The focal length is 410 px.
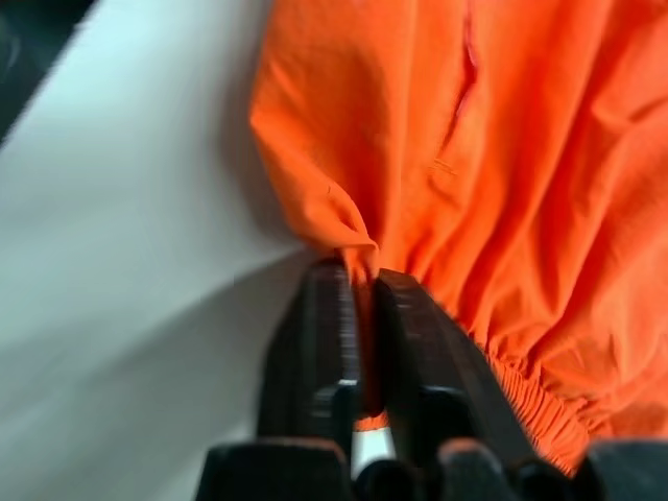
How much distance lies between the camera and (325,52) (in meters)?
0.080

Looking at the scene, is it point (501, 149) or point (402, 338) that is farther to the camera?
point (501, 149)

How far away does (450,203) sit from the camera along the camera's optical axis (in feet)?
0.343

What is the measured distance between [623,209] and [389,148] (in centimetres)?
7.8

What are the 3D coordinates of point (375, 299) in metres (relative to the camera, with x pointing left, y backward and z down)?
(-0.009, -0.083, 0.010)

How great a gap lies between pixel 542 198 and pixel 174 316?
102 millimetres

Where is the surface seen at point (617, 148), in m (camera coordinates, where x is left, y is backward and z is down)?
(-0.077, -0.110, -0.026)

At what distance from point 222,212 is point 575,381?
116 millimetres

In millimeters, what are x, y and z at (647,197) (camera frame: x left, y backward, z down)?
(-90, -117, -14)

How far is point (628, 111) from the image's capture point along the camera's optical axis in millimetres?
111

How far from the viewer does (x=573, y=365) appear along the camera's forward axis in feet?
0.409

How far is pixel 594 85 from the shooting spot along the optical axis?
4.28 inches

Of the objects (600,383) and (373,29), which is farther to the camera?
(600,383)

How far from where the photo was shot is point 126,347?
9.4 centimetres

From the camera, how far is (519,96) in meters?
0.107

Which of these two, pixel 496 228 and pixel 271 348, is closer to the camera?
pixel 271 348

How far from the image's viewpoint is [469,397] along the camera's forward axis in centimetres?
6.2

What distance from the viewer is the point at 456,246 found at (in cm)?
10.9

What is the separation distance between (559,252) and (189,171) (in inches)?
3.99

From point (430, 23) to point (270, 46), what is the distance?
3.5 centimetres

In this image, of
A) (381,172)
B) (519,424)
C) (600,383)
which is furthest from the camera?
(600,383)

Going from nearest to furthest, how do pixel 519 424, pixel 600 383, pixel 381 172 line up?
pixel 519 424
pixel 381 172
pixel 600 383

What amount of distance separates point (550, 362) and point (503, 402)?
0.072 meters
